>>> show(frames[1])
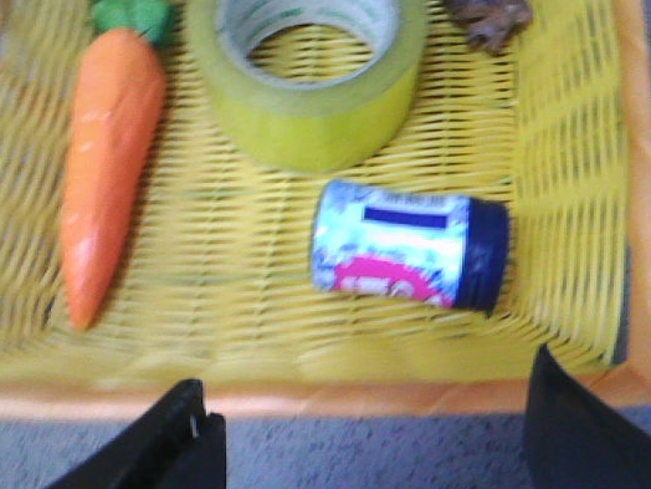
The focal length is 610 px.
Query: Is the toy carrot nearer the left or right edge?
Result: left
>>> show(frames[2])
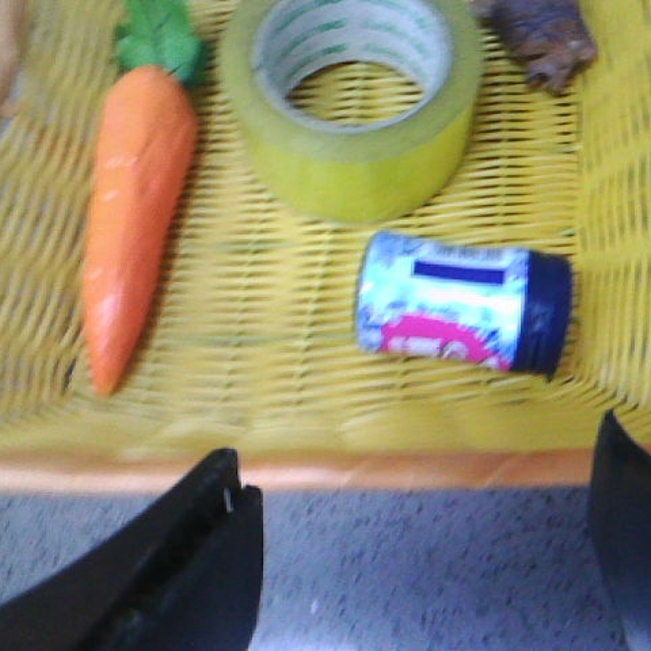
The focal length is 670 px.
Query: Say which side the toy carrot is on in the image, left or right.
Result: left
